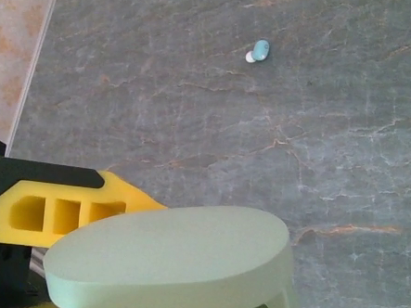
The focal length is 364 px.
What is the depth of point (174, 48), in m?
0.466
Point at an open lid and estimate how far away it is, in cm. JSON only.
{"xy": [172, 262], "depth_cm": 7.6}
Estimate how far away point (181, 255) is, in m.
0.078
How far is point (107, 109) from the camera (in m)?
0.518
